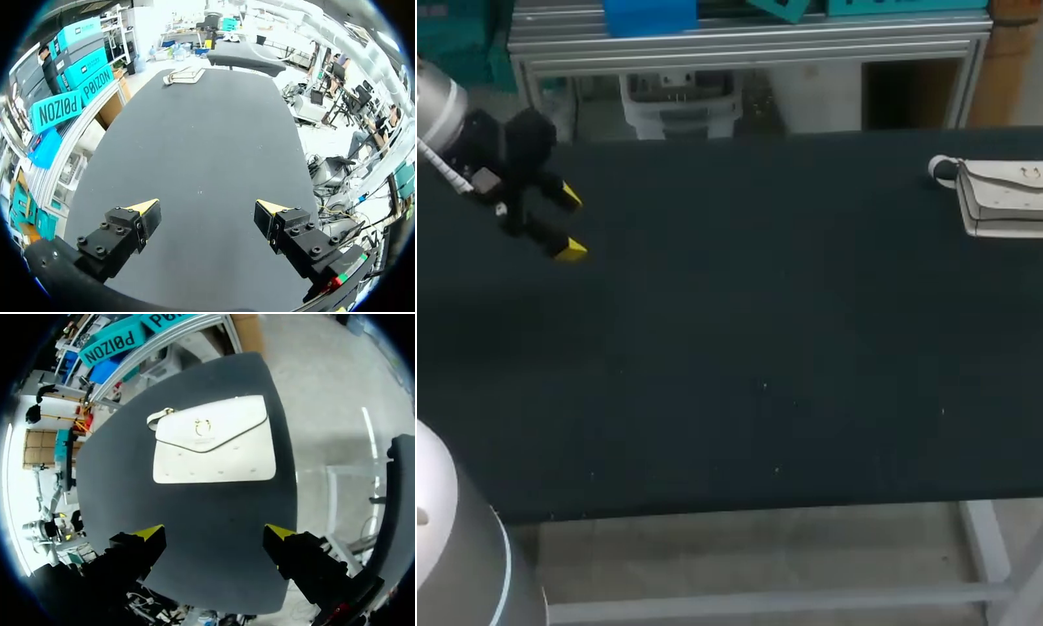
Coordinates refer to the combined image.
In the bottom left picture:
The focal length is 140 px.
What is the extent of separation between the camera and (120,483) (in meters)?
0.381

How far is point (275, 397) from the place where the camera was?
0.697 feet

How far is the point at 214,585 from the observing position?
0.824 ft

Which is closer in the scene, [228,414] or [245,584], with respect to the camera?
[228,414]

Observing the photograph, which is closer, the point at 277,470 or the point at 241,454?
the point at 241,454

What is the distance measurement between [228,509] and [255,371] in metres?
0.285

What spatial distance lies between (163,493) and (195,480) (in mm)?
133

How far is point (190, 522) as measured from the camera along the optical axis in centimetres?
27.7

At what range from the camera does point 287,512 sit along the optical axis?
7.99 inches

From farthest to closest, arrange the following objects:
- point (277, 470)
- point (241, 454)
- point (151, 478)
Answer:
point (151, 478) > point (277, 470) > point (241, 454)

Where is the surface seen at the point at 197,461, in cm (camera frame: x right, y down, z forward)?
(-1.4, -1.2, 20.7)

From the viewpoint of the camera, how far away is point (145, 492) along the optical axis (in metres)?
0.330

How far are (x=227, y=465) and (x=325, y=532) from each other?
1058 mm

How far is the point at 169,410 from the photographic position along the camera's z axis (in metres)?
0.262

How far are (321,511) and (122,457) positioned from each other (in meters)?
1.144

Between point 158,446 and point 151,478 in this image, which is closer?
point 158,446

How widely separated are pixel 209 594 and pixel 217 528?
8.25 inches

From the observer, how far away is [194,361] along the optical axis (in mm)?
976

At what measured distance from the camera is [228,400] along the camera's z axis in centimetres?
19.4

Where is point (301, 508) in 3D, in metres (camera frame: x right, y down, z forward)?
(0.625, 0.254, 0.754)

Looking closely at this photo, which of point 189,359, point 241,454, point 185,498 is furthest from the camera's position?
point 189,359

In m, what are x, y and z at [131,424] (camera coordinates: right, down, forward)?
(-0.232, -0.138, 0.364)

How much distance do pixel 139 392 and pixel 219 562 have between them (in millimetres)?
1696
